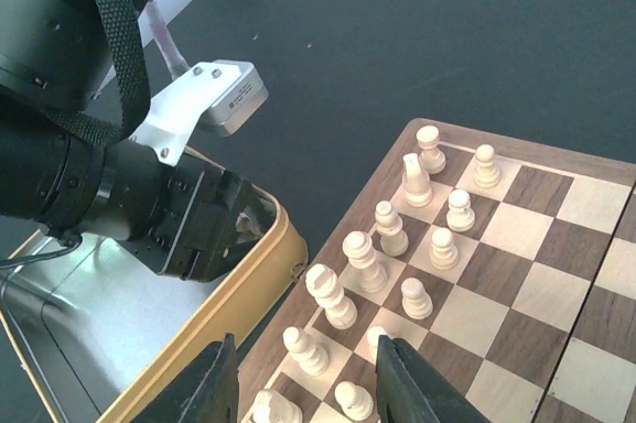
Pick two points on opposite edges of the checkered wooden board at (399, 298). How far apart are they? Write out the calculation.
Physical size ≈ 14.2 cm
Edges: (313, 261), (556, 366)
Apparent size = √((556 − 313)² + (366 − 261)²) = 265 px
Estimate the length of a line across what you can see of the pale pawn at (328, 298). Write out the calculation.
Physical size ≈ 1.5 cm
Edges: (319, 305), (343, 288)
Apparent size = √((343 − 319)² + (305 − 288)²) = 29 px
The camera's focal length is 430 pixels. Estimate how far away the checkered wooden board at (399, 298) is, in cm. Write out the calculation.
Depth = focal length × physical size / apparent size = 430 × 14.2 / 265 = 23.0 cm
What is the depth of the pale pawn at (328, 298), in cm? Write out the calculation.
Depth = focal length × physical size / apparent size = 430 × 1.5 / 29 = 22.2 cm
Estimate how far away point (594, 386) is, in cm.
19.1
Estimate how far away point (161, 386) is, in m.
0.250
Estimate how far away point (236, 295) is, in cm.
26.5
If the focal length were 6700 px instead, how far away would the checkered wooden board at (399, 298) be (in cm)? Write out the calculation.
Depth = focal length × physical size / apparent size = 6700 × 14.2 / 265 = 359.0 cm
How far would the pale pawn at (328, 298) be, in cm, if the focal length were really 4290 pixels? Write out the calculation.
Depth = focal length × physical size / apparent size = 4290 × 1.5 / 29 = 221.9 cm
